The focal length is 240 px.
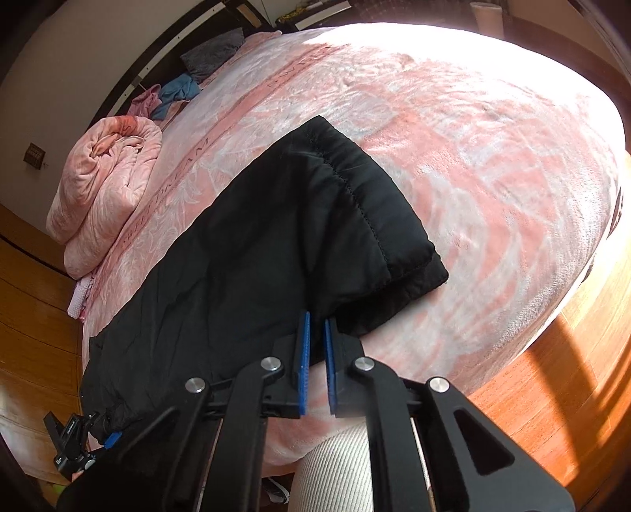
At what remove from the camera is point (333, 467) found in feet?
0.386

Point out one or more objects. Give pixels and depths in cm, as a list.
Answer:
- bed (493, 189): 13.1 cm

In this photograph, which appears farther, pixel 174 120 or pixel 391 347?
pixel 174 120

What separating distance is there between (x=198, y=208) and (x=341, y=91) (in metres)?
0.267

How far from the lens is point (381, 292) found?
0.399 feet

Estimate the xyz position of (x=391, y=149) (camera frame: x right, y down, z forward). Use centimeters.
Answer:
(6.5, -9.8, 19.1)

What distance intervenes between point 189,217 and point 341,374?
0.342 m

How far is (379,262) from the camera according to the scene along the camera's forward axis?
0.372 ft

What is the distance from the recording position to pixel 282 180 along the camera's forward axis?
186 millimetres

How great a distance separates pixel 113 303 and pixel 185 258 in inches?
16.48

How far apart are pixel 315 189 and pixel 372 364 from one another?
0.116m

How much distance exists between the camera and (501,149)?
13.7cm

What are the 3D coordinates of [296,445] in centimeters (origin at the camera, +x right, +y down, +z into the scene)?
(-1.5, 13.2, 13.6)

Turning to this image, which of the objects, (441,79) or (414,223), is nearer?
(414,223)

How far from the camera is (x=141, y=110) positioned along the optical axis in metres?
0.987

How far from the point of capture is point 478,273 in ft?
0.394

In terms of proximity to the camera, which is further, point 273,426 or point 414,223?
point 273,426

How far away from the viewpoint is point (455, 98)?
0.180 metres
